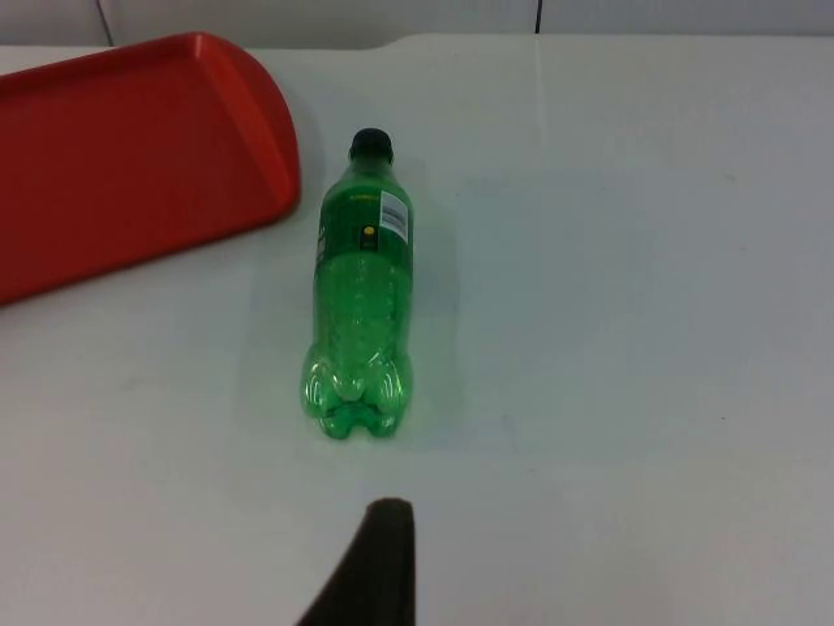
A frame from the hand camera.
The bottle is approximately 6 centimetres in width.
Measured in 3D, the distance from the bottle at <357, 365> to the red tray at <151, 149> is 31 centimetres.
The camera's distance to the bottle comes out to 43 centimetres.
